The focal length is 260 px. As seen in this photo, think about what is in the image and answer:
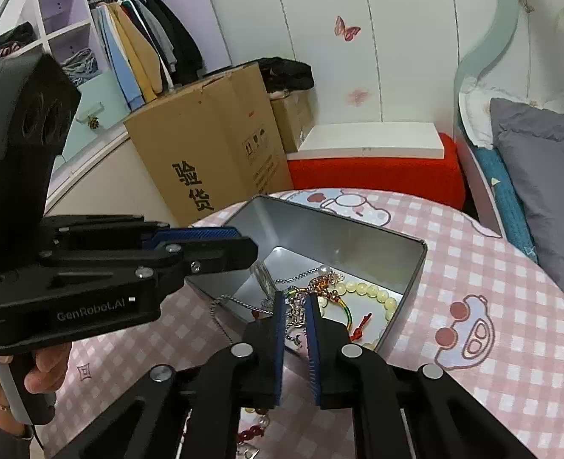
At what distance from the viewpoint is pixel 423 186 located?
3.138ft

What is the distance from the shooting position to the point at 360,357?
72mm

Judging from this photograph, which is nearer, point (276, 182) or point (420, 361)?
point (420, 361)

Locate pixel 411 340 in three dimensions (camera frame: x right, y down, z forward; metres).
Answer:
(0.092, 0.079, 0.159)

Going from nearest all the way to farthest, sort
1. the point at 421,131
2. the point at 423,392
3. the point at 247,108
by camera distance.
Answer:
the point at 423,392
the point at 247,108
the point at 421,131

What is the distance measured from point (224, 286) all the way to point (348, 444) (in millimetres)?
156

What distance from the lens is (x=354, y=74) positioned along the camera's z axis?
1.052 m

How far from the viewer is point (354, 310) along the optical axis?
0.614 ft

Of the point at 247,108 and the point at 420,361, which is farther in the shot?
the point at 247,108

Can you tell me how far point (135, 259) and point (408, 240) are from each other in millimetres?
143

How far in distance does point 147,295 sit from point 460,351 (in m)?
0.191

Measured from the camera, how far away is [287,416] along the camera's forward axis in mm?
143

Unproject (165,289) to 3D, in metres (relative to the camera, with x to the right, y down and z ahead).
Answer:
(-0.045, 0.023, 0.093)

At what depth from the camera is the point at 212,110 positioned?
2.134 ft

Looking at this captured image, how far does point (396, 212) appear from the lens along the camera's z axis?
0.810ft

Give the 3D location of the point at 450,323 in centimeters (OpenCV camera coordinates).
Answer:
(12.4, 6.9, 15.6)

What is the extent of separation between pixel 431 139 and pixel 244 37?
3.333 feet

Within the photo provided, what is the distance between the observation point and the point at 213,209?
3.144ft

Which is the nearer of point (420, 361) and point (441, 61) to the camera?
point (420, 361)

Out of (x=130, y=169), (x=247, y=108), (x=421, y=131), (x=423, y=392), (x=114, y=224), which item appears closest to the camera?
(x=423, y=392)

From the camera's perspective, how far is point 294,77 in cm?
97.0

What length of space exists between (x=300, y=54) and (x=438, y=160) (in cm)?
80.1

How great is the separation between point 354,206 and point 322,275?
3.54 inches
